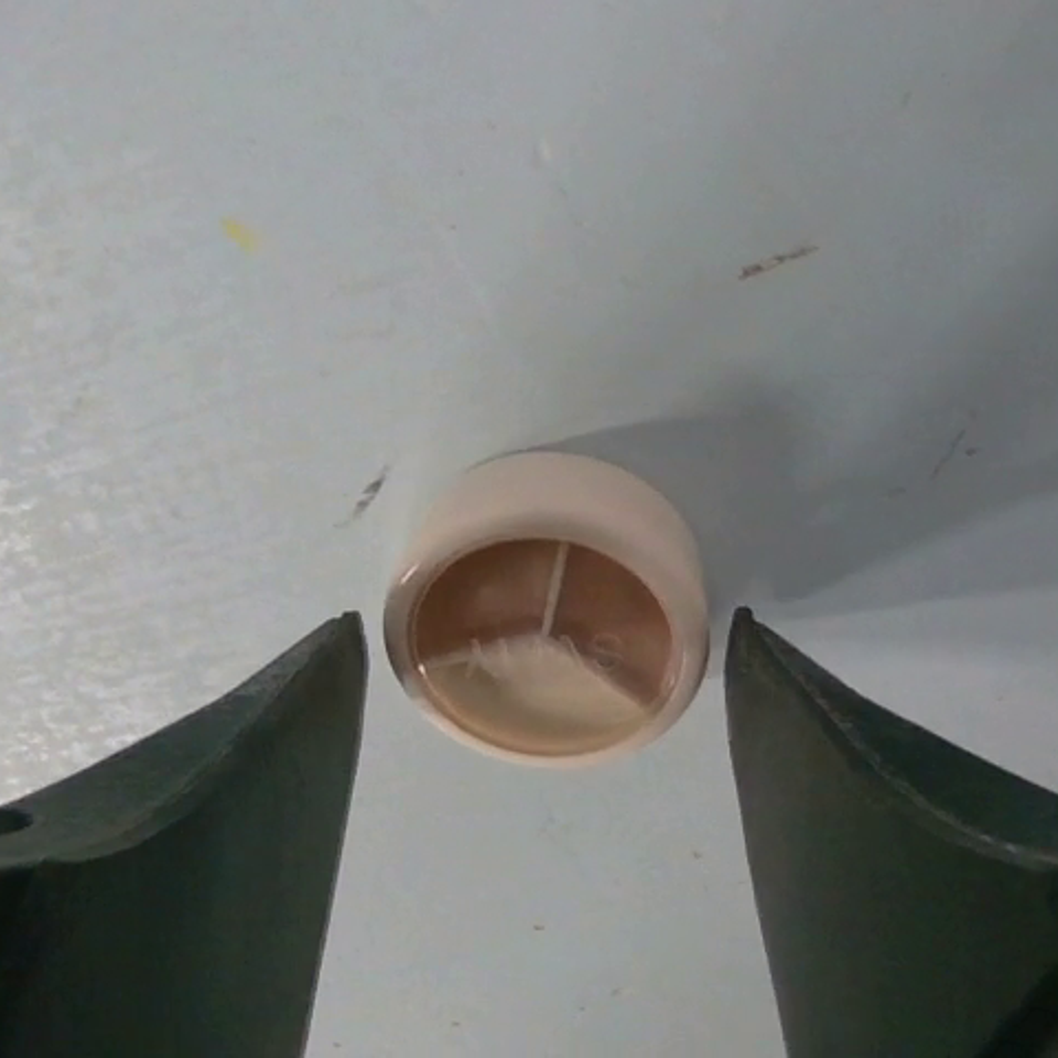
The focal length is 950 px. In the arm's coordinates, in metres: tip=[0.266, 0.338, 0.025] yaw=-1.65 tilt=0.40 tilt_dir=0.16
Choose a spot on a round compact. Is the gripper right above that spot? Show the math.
Round compact: pixel (547, 596)
Spot straight below the gripper: (542, 637)
Gap right in the image ≈ 0.001 m
Gap up in the image ≈ 0.012 m
Image right, in the arm's axes = (cos(yaw), sin(yaw)) = (cos(-1.65), sin(-1.65)) = (-0.079, -0.997)
Image up, in the arm's axes = (-sin(yaw), cos(yaw)) = (0.997, -0.079)
Move = gap right · image right + gap up · image up = 0.001 · (-0.079, -0.997) + 0.012 · (0.997, -0.079) = (0.012, -0.002) m
Target = tip + move = (0.266, 0.338) + (0.012, -0.002) = (0.278, 0.336) m
Distance to move = √(0.012² + (-0.002)²) = 0.012 m
Lined up (within 0.02 m)? 0.012 < 0.02, so yes
